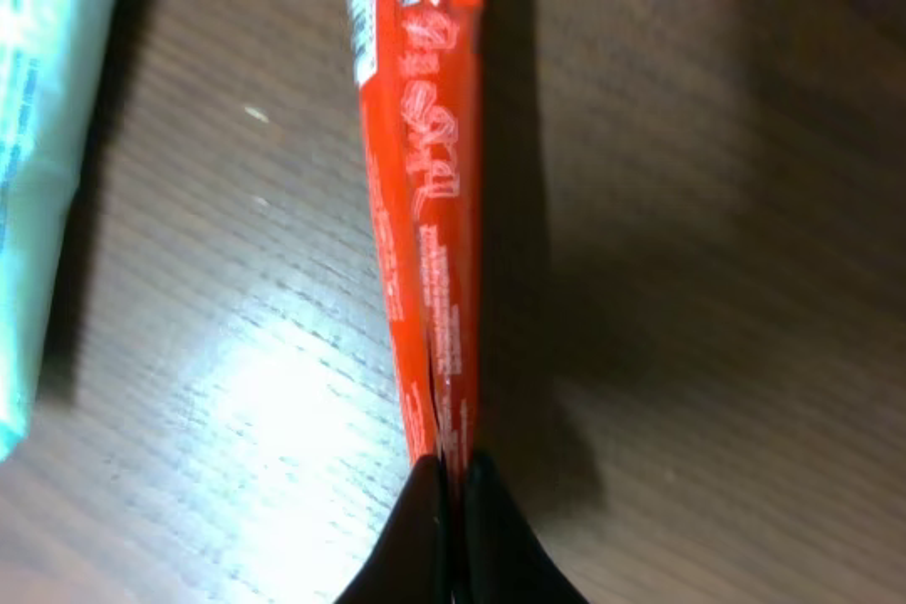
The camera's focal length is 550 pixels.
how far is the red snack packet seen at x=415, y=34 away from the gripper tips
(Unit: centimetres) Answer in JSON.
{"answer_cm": 8.1}
